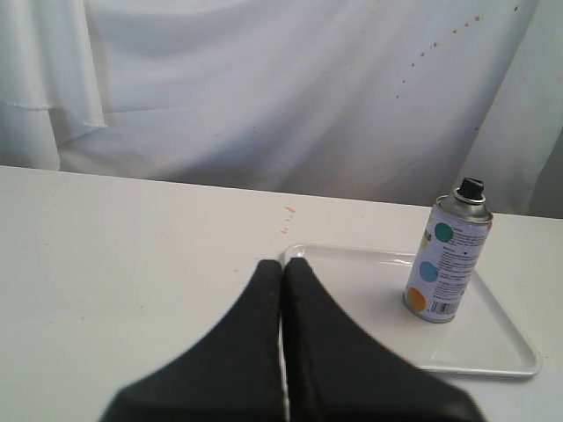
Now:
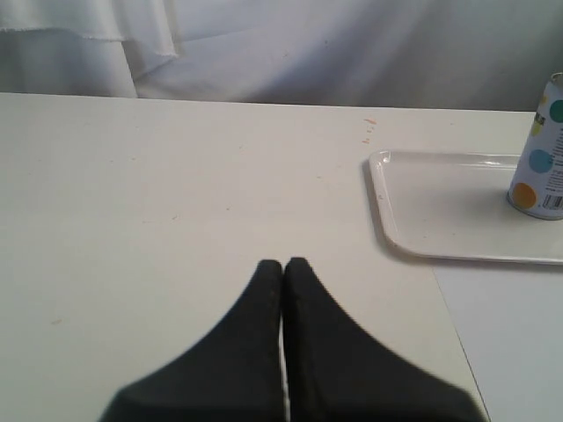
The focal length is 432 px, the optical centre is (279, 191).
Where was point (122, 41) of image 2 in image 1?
[49, 109]
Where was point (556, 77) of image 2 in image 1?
[441, 200]
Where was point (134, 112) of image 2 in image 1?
[53, 188]
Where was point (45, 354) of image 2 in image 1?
out of view
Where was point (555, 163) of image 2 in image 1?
[440, 275]
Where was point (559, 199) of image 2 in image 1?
[444, 305]
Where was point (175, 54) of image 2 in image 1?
[104, 124]
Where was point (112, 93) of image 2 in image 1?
[32, 162]
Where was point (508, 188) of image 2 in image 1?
[403, 290]
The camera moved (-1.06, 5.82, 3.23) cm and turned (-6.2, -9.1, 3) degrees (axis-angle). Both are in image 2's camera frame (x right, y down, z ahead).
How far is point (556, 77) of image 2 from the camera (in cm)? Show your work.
Same point in image 1: (441, 200)
Lens distortion: small
Corrected for the turn = (441, 200) rotated by (6.2, 9.1, -3) degrees = (525, 141)
Parallax in y = 141 - 77 = 64 px
Pixels from centre = 141 - 191 = -50 px
Depth = (focal length · move down - pixels from centre · move ahead) / parallax = (432 · 5.82 - (-50) · 3.23) / 64 = (2514.24 - (-161.5)) / 64 = 2675.74 / 64 = 41.8 cm
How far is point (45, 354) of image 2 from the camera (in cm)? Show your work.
Same point in image 1: out of view, so can't triangulate
Estimated depth ≈ 31.4 cm
